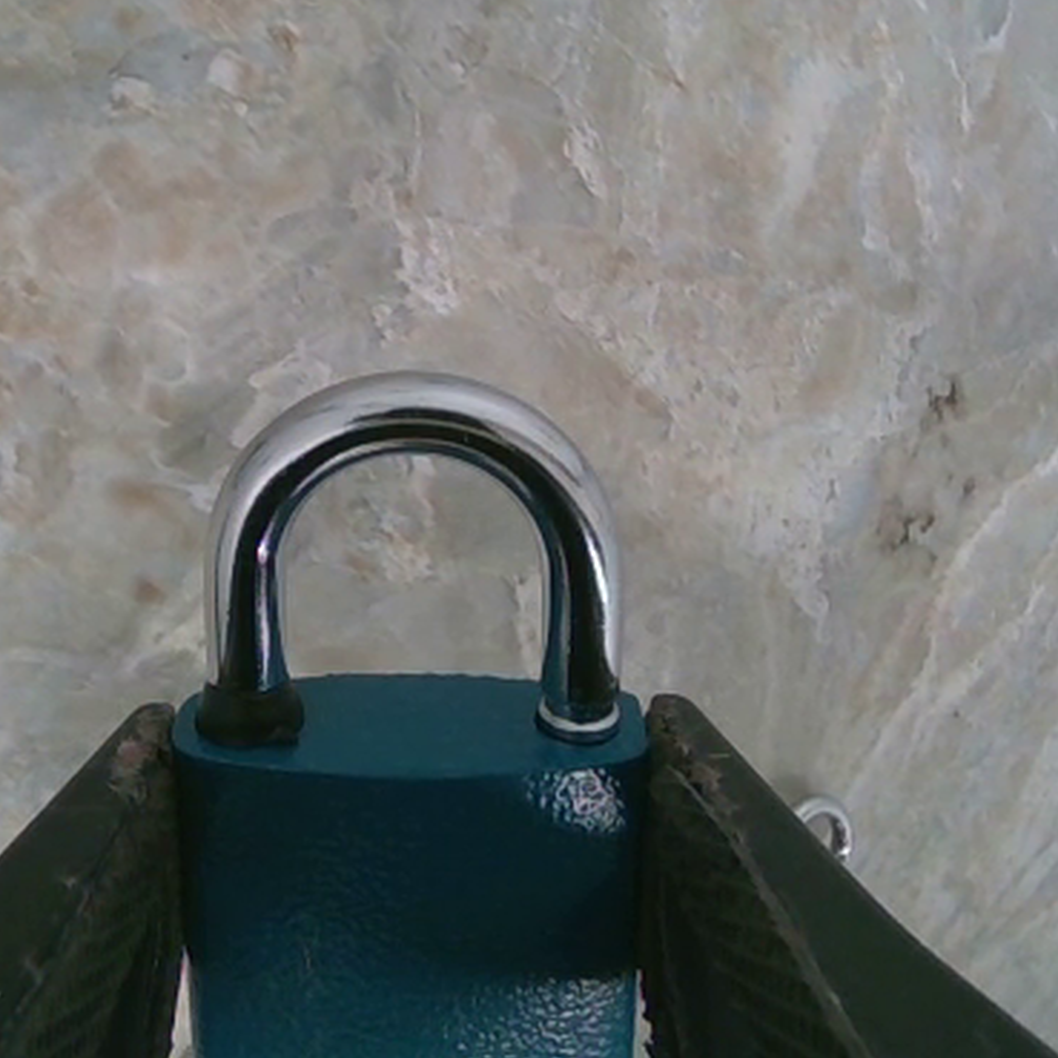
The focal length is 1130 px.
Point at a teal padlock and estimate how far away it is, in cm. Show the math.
Location: (414, 844)
Endpoints: (179, 716), (640, 716)
Apparent size = 640 - 179 = 461 px
Physical size ≈ 3.6 cm
Depth = focal length × physical size / apparent size = 1130 × 3.6 / 461 = 8.8 cm
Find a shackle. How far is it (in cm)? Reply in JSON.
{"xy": [388, 414], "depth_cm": 8.4}
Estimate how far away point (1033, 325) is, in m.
0.286
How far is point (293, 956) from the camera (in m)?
0.083
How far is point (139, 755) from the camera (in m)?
0.083
